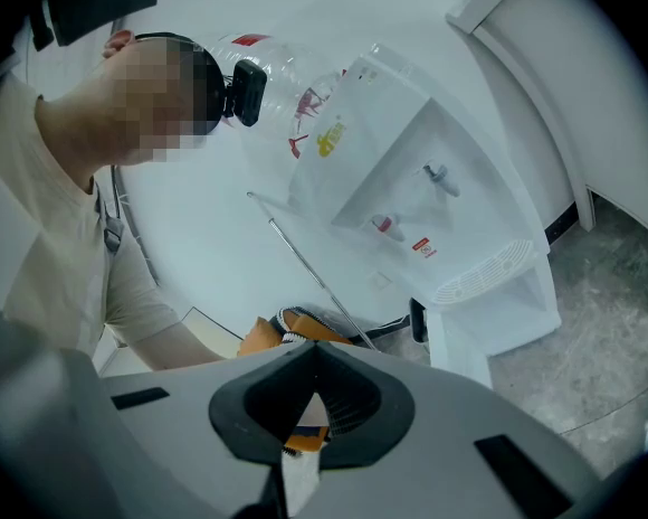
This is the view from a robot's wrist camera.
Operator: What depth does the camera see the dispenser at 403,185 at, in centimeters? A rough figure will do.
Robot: 24 cm
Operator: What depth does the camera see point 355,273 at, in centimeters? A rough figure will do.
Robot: 78 cm
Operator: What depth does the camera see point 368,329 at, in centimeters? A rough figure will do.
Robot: 105 cm
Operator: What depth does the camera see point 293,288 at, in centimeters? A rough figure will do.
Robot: 101 cm
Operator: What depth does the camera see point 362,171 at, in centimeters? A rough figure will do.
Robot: 23 cm
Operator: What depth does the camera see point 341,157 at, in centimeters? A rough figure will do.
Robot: 22 cm
